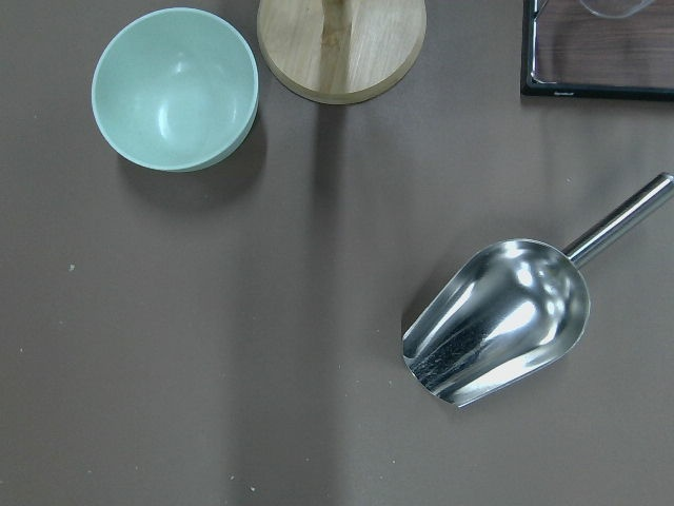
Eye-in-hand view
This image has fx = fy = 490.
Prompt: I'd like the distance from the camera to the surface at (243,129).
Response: Its depth is about 38.3 cm.

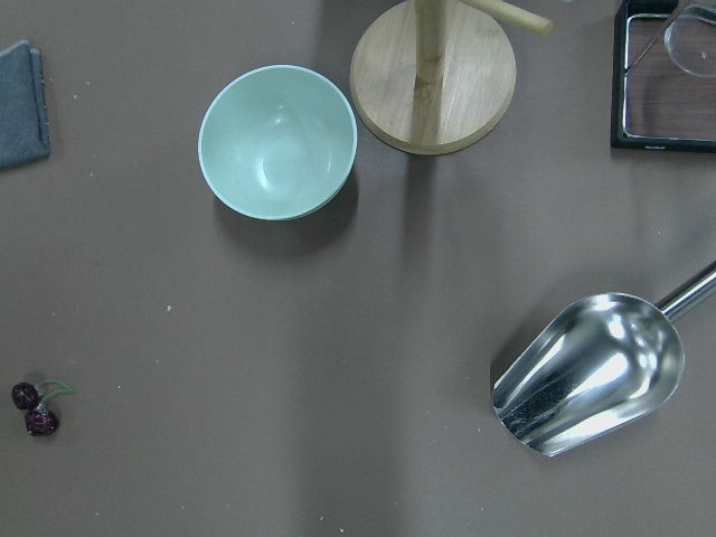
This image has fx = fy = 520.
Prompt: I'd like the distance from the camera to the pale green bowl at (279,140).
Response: Its depth is about 47.9 cm.

